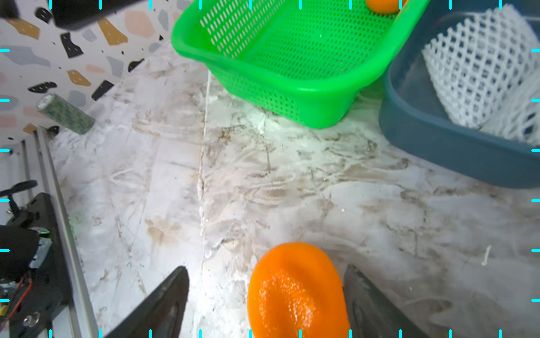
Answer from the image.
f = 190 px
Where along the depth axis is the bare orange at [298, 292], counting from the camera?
~5.2 in
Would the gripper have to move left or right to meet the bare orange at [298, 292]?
Right
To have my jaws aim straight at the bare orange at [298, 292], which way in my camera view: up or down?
Down
